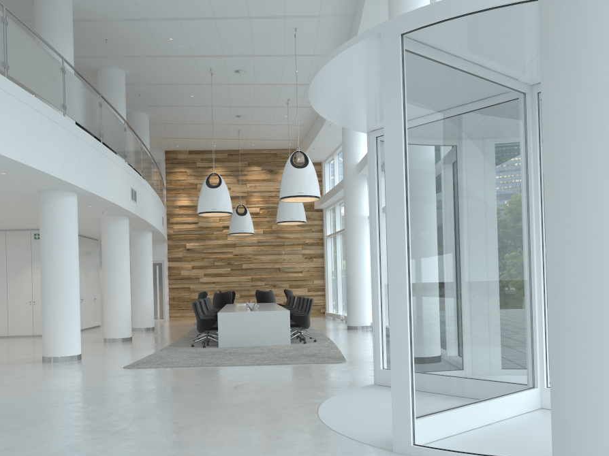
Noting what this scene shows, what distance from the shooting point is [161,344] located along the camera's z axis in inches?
534

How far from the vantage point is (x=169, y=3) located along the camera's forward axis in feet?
39.2

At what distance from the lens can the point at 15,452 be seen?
460cm

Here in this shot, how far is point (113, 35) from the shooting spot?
522 inches

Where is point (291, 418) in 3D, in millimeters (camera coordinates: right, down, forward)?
(-125, 1794, 5572)

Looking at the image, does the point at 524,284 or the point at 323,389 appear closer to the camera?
the point at 524,284

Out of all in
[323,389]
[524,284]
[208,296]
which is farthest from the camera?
[208,296]

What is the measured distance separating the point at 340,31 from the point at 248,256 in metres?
12.0

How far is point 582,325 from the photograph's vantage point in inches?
84.8

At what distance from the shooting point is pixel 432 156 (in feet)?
14.1

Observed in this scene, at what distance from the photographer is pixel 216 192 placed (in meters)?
14.9

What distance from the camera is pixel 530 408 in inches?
151

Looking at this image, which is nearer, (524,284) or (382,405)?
(524,284)

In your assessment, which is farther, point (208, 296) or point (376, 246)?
point (208, 296)

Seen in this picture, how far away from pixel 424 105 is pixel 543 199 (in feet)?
3.48

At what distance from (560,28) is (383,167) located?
511cm

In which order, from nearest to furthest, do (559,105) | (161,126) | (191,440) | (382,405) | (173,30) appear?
(559,105)
(191,440)
(382,405)
(173,30)
(161,126)

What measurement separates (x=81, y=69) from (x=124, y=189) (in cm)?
364

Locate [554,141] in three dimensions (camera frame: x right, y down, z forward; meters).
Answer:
(0.95, -0.33, 2.33)

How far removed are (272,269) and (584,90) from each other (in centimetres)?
2187

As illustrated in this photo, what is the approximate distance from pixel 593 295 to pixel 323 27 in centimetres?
1195

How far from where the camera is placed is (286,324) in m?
12.5

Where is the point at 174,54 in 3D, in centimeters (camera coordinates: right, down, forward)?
(-300, -401, 1440)
